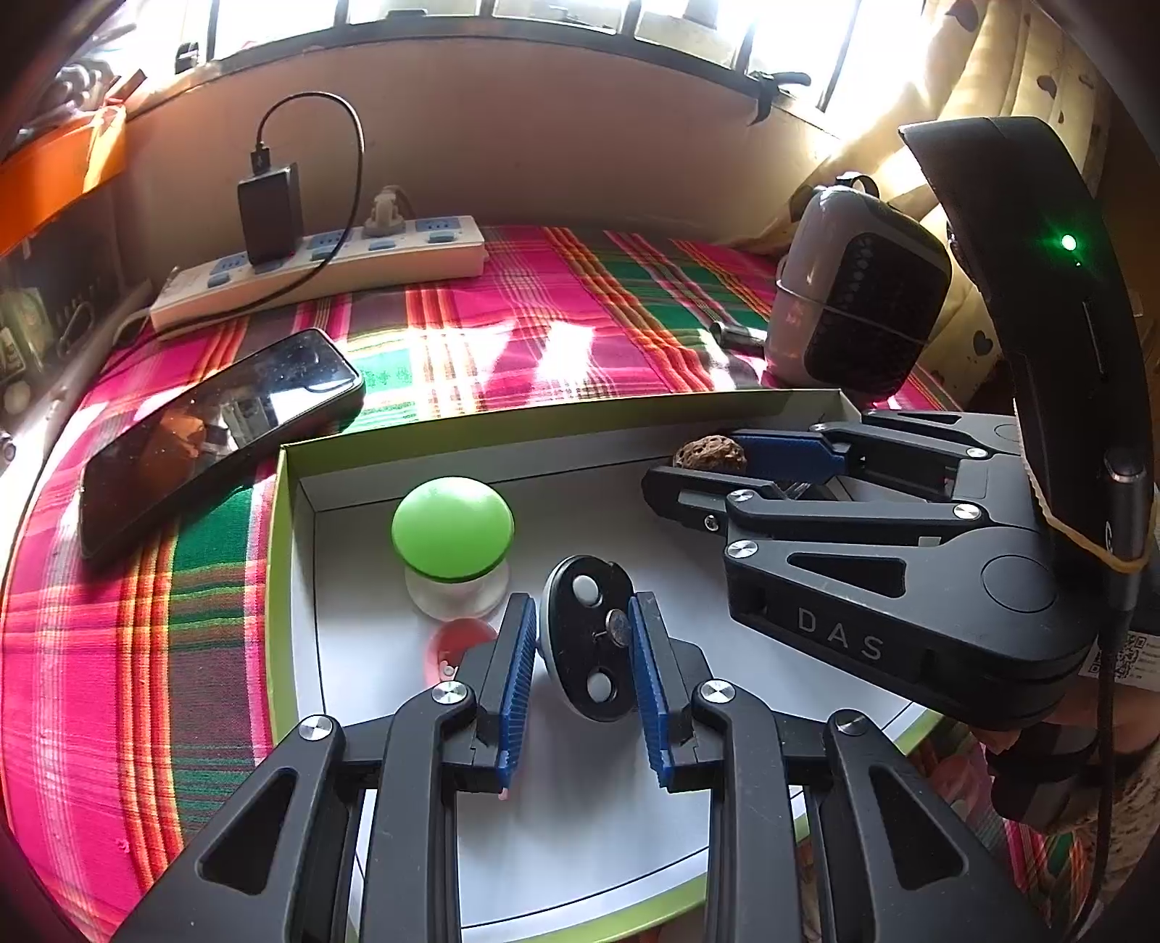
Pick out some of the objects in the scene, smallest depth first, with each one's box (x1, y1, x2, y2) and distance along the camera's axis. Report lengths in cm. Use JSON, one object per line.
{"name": "white tray with green rim", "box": [266, 390, 937, 943], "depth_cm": 9.4}
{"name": "red round object", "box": [424, 617, 497, 687], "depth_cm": 11.0}
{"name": "jar with green lid", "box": [391, 477, 514, 621], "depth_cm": 11.4}
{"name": "gray portable speaker", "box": [766, 186, 951, 398], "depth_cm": 19.0}
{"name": "black power adapter", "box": [238, 146, 304, 266], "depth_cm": 19.3}
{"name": "white power strip", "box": [150, 216, 487, 331], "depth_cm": 25.2}
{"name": "white plug", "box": [363, 186, 405, 237], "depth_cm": 25.2}

